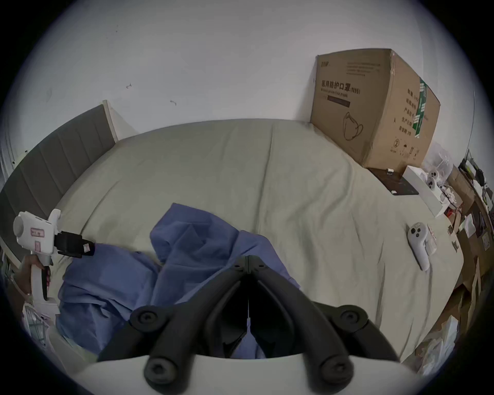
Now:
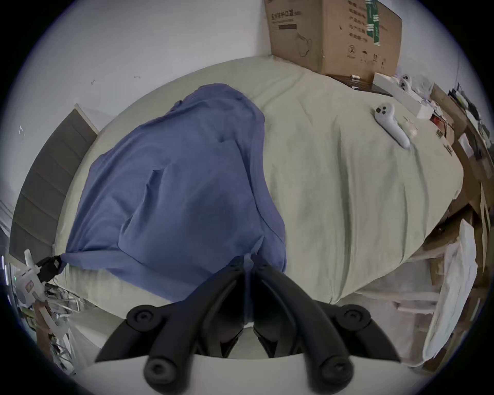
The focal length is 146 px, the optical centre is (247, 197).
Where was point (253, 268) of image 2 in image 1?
on the gripper
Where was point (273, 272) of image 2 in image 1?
on the gripper
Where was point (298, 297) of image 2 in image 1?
on the gripper
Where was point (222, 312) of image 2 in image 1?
on the gripper
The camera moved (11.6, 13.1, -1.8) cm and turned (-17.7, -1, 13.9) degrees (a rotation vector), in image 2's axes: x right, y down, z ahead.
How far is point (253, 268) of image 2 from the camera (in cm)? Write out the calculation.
Match in image 1: it moves with the camera, so can't triangulate
Depth ≈ 8.8 cm
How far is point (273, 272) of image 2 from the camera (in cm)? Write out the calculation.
Match in image 1: it moves with the camera, so can't triangulate
Depth ≈ 8.0 cm
